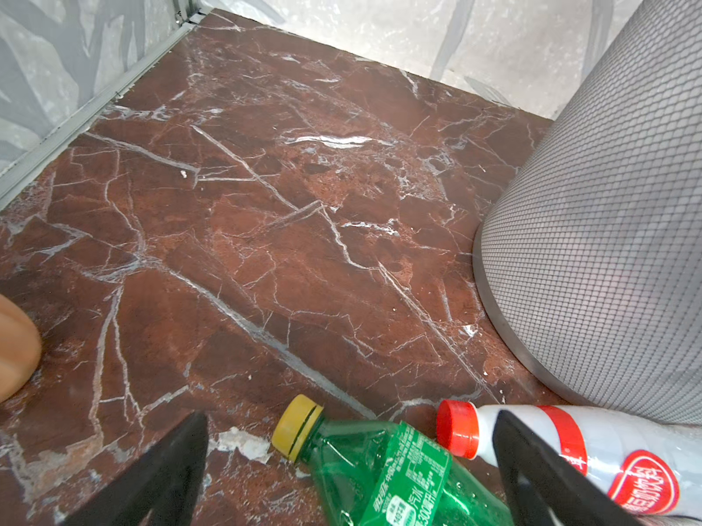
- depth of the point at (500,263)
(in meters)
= 0.241
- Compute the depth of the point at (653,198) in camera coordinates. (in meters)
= 0.154
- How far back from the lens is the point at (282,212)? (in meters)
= 0.267
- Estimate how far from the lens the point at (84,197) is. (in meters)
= 0.235
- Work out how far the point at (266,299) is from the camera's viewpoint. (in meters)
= 0.224
